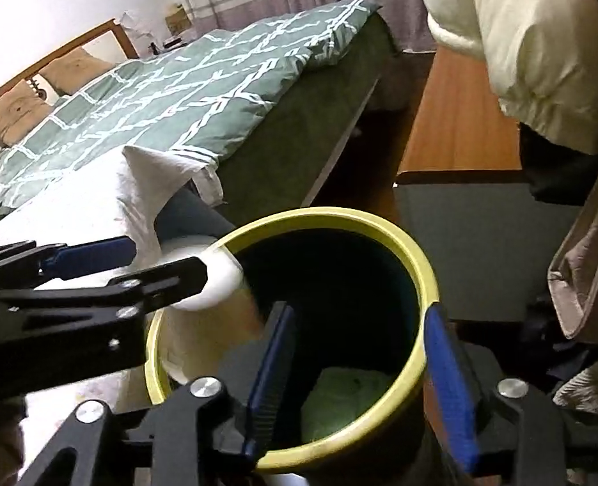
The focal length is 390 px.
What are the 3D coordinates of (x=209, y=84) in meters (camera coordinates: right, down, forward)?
(-0.339, -0.562, 1.320)

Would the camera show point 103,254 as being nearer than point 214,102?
Yes

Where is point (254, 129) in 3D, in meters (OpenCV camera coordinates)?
(-0.122, -0.294, 0.999)

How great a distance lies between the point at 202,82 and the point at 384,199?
877 mm

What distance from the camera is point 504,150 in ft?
1.76

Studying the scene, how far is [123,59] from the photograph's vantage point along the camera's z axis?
2.76m

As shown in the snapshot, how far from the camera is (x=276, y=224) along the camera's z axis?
0.37m

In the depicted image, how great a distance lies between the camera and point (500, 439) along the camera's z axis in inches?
2.46

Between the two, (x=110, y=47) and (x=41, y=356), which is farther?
(x=110, y=47)

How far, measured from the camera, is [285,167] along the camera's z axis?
1.14m

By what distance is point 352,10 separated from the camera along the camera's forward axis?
1.69m

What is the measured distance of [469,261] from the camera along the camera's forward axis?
0.64 meters

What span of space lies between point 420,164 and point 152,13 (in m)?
3.49

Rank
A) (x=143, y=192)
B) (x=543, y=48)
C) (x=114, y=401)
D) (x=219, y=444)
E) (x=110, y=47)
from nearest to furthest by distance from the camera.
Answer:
(x=219, y=444), (x=543, y=48), (x=114, y=401), (x=143, y=192), (x=110, y=47)

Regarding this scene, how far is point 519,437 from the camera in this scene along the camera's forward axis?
5.9 cm

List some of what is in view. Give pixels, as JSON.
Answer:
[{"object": "cup", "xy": [212, 288]}]

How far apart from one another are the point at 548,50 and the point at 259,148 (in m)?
0.92

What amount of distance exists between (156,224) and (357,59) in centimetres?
137.1
